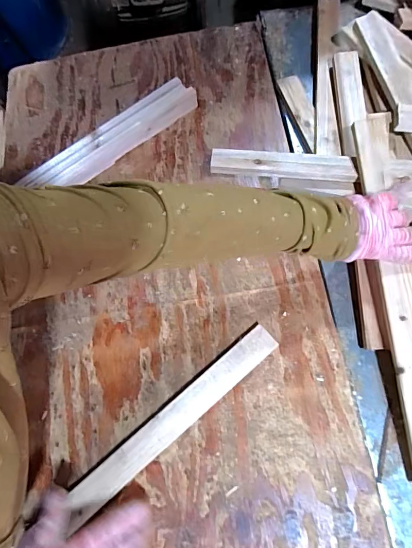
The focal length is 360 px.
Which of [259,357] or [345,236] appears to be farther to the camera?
[259,357]

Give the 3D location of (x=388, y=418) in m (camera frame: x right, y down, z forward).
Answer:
(0.251, 0.199, 0.501)

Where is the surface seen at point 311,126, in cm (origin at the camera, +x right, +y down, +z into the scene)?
(18.3, -25.6, 63.2)

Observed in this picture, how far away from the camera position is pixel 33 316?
579 mm

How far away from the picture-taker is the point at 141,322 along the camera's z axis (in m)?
0.55

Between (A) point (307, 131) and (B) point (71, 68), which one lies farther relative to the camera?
(B) point (71, 68)

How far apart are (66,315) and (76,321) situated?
0.02m

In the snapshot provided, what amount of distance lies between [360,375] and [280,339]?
0.396 ft

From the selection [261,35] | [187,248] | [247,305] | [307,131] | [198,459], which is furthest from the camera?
[261,35]

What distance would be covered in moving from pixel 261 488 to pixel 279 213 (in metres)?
0.35

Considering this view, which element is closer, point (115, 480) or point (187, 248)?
point (187, 248)

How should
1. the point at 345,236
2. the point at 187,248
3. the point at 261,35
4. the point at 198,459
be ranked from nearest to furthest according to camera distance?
the point at 187,248 < the point at 345,236 < the point at 198,459 < the point at 261,35

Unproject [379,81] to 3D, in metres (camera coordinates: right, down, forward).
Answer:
(0.290, -0.323, 0.610)

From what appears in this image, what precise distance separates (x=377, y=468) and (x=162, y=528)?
11.40 inches

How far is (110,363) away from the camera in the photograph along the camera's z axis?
1.750 ft

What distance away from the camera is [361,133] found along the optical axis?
51.9 centimetres

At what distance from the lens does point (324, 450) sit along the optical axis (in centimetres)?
47.7

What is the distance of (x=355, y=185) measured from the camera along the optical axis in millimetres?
541

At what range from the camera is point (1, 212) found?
0.739ft

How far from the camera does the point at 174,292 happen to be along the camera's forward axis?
56.0 cm

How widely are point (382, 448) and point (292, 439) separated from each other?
0.401ft

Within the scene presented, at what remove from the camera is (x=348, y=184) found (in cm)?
53.6

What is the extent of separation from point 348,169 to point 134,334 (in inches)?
15.73
